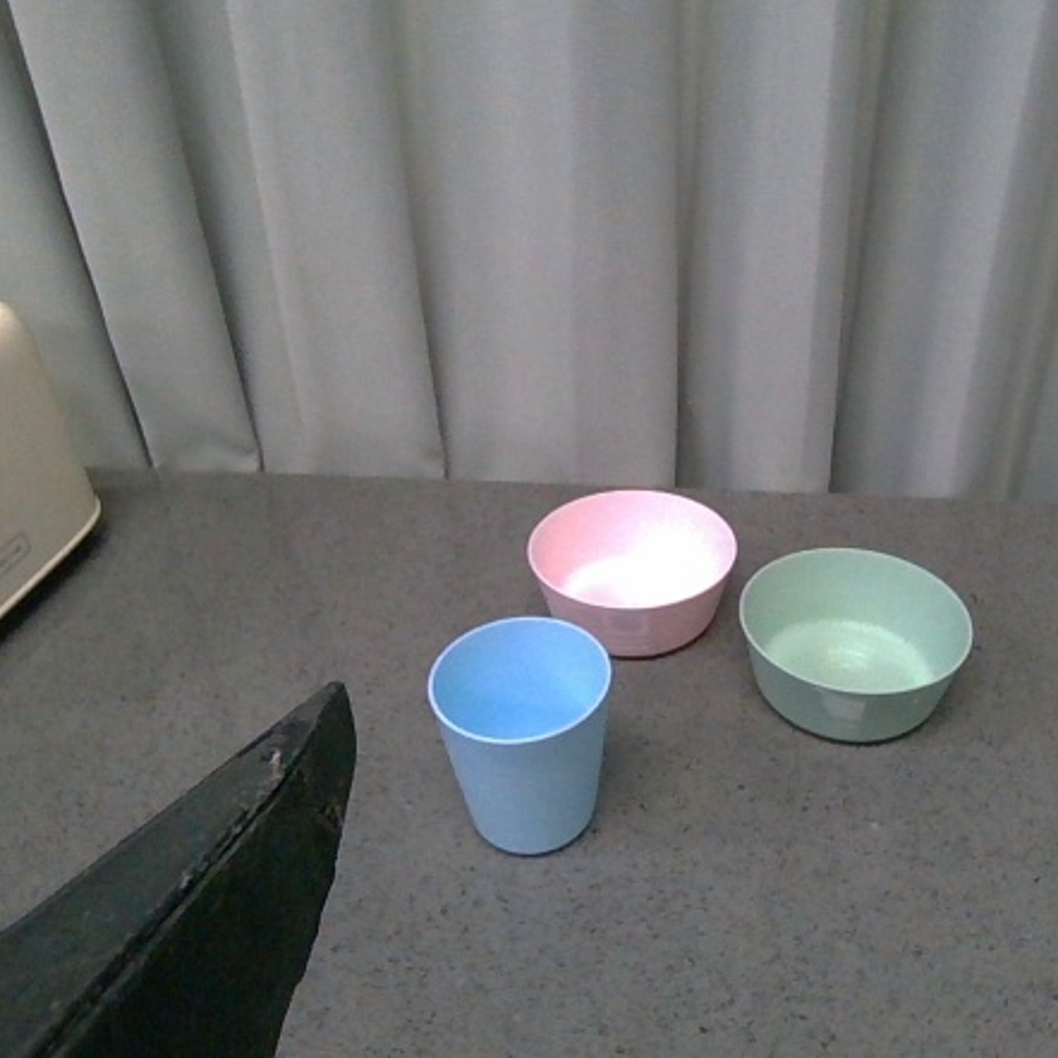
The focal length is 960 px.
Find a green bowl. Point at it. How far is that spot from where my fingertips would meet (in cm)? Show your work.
Where the fingertips would meet: pixel (722, 709), depth ≈ 10.0 cm
Green bowl: pixel (855, 633), depth ≈ 54.7 cm
Forward = object depth − fingertip depth = 54.7 − 10.0 = 44.7 cm
Right of the fingertips ≈ 11.1 cm
Down from the fingertips ≈ 5.7 cm
Distance = √(forward² + right² + down²) = √(44.7² + 11.1² + 5.7²) = 46.4 cm
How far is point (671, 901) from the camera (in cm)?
40.3
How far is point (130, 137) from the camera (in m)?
0.578
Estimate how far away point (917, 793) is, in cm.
45.2
